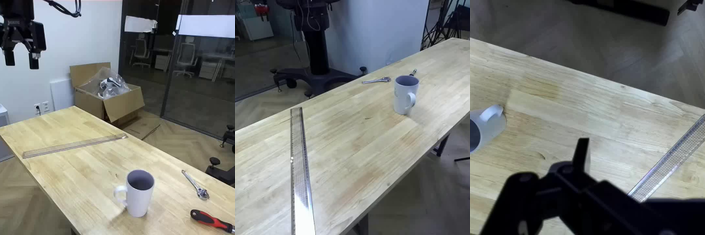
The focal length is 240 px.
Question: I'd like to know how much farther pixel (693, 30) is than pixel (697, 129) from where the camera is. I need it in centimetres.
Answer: 73.5 cm

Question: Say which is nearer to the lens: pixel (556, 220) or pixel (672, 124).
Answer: pixel (672, 124)

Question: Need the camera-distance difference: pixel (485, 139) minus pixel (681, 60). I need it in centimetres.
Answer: -81.3 cm

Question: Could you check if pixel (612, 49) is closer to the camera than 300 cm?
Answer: yes

